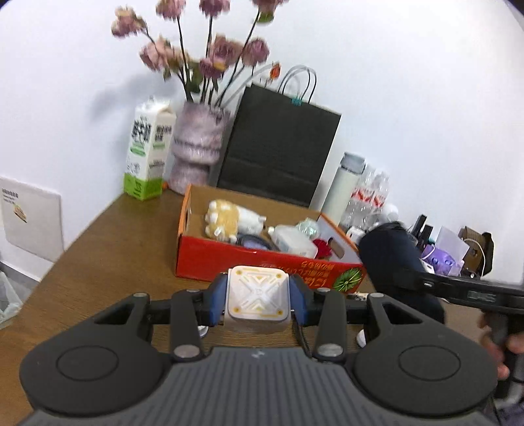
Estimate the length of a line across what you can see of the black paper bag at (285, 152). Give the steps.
Actual span ~ 25.7 cm
Edge pixels: (230, 133), (324, 166)
Span in the image = sqrt((324 - 230)**2 + (166 - 133)**2) = 100 px
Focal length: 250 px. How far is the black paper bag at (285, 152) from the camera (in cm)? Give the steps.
Distance = focal length * actual span / span in the image = 250 * 25.7 / 100 = 64.2 cm
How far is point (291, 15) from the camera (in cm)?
53.5
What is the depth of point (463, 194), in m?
0.87
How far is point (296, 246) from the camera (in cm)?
46.5
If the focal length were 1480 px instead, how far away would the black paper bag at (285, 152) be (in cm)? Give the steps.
Distance = focal length * actual span / span in the image = 1480 * 25.7 / 100 = 380.4 cm
